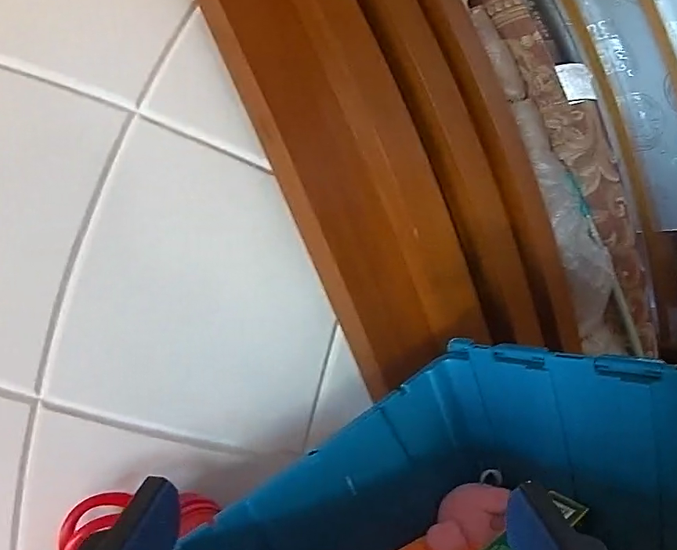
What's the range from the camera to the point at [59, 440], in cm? 52.8cm
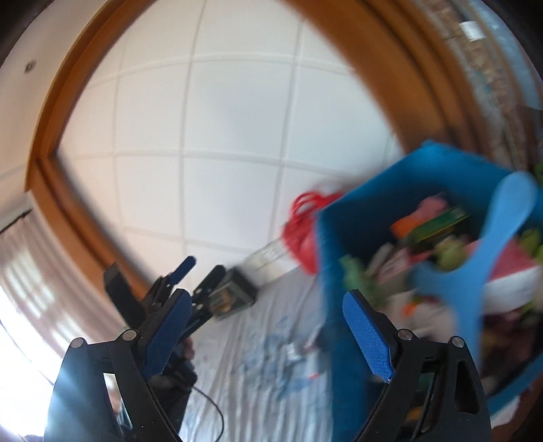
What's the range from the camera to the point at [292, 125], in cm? 70.6cm
